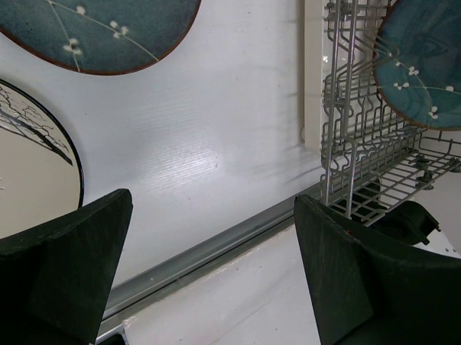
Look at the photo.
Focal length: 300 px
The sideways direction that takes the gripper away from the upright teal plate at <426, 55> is left.
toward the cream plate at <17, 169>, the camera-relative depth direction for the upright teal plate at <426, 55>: closer
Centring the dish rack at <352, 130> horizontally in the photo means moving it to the left.
